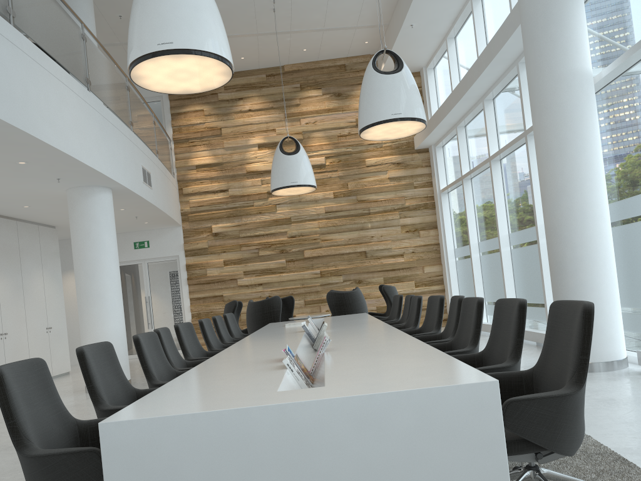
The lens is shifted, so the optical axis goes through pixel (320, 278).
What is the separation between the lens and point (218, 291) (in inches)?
530

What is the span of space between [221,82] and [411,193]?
887 centimetres

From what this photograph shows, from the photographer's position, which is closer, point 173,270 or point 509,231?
point 509,231

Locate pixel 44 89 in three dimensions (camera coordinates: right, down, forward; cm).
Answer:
(-310, -212, 623)

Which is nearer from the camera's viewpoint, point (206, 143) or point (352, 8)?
point (352, 8)

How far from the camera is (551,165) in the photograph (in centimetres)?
595

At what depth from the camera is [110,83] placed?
8.65 metres

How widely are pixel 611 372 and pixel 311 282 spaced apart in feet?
27.5

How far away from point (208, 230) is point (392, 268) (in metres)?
4.55

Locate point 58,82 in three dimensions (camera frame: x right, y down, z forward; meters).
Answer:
(-3.12, -2.33, 6.60)

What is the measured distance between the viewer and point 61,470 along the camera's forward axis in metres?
2.19

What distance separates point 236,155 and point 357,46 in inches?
150

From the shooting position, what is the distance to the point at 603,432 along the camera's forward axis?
12.2 ft

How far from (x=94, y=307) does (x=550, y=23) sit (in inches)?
276

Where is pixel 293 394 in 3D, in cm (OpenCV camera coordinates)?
(-11, 46, 223)

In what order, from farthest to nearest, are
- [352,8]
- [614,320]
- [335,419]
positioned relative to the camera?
[352,8], [614,320], [335,419]

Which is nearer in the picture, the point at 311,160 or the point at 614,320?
the point at 614,320

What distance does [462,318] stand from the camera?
14.3 feet

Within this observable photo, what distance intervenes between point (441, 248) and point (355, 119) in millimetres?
3712

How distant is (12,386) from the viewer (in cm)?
231

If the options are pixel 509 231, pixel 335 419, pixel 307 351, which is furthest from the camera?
pixel 509 231

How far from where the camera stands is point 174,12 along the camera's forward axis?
4.33m

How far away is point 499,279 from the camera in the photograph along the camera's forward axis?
1045cm
